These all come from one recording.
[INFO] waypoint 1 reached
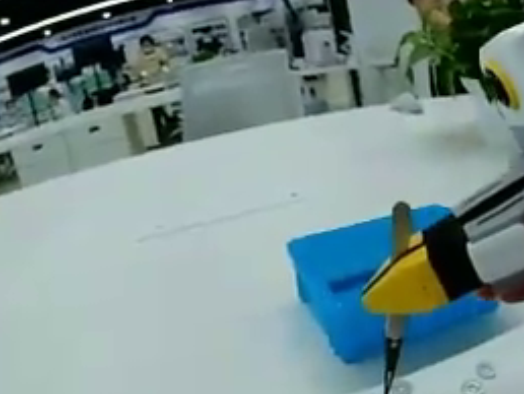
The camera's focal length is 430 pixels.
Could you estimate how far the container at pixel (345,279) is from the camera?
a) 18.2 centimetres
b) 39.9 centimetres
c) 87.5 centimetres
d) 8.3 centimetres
b)
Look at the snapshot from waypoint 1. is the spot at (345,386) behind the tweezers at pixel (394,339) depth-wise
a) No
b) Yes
b)
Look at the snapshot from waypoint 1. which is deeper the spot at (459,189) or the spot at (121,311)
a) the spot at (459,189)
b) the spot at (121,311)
a)
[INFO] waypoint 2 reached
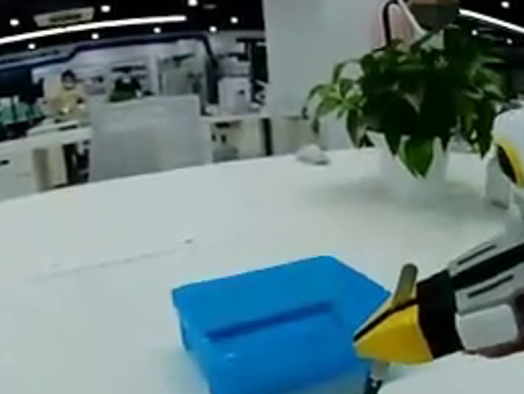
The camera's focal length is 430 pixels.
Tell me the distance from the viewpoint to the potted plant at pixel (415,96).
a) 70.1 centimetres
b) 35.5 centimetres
a)
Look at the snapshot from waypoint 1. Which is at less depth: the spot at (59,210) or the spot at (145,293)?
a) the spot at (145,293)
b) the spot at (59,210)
a)
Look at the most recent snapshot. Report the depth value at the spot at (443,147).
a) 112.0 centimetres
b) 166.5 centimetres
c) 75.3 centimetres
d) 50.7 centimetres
c)
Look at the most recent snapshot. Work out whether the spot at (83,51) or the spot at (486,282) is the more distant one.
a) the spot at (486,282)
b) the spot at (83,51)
b)
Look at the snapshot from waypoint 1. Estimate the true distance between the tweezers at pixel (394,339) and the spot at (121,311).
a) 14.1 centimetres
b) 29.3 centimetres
b)
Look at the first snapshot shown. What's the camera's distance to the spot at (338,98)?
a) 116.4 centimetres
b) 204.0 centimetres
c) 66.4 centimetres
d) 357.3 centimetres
d)
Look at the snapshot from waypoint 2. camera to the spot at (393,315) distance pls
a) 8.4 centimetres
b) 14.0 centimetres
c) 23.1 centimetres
c)
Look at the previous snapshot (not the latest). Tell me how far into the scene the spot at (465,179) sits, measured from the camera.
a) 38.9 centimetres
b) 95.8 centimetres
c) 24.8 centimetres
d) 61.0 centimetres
d)
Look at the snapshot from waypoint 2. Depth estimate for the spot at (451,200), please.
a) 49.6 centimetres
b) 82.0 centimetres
b)
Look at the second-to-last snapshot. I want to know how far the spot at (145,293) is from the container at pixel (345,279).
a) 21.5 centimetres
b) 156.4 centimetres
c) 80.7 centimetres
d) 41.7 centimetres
a)
